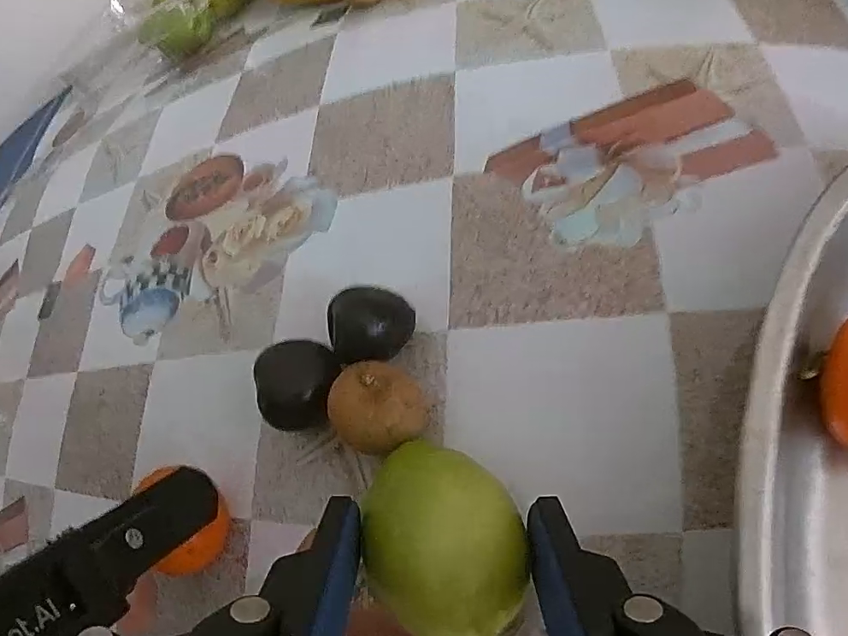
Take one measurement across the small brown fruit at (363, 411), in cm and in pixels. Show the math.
Actual size: about 2.5 cm
Endpoints: (334, 428), (416, 383)
Size in pixels = sqrt((416 - 334)^2 + (428 - 383)^2) = 94 px
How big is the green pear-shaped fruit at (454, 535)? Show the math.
Actual size: about 3.6 cm
Endpoints: (386, 604), (503, 487)
Size in pixels = sqrt((503 - 386)^2 + (604 - 487)^2) = 165 px
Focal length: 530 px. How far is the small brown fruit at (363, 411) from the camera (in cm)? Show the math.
Depth = focal length * actual size / size in pixels = 530 * 2.5 / 94 = 14.1 cm
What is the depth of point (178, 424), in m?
0.187
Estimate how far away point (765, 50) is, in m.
0.154
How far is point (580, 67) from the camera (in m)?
0.178
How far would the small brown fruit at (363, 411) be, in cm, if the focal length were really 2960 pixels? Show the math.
Depth = focal length * actual size / size in pixels = 2960 * 2.5 / 94 = 78.7 cm
